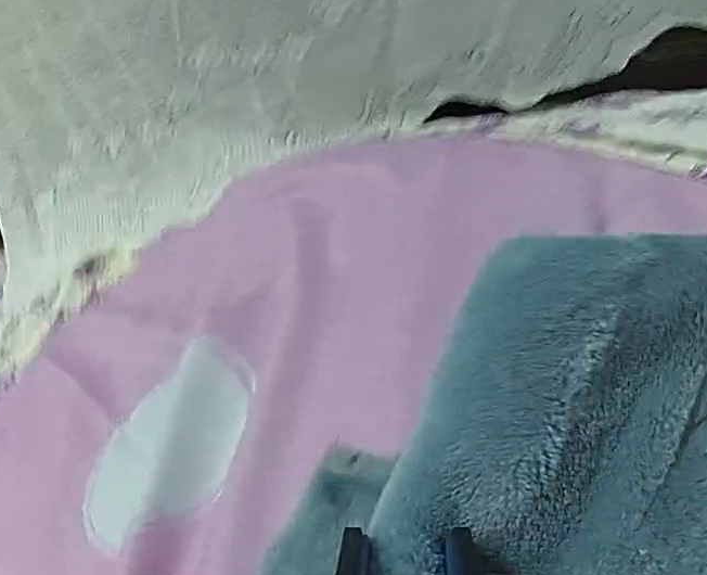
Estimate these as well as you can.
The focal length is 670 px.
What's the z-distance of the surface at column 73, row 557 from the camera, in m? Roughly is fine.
It's about 0.37m away.
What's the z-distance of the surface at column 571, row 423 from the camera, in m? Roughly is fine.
It's about 0.11m away.
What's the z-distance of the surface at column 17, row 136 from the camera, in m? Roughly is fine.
It's about 0.82m away.
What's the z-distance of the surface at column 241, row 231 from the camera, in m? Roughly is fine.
It's about 0.61m away.
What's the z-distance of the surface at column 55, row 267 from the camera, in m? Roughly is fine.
It's about 0.82m away.
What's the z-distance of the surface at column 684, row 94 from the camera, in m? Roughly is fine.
It's about 0.47m away.
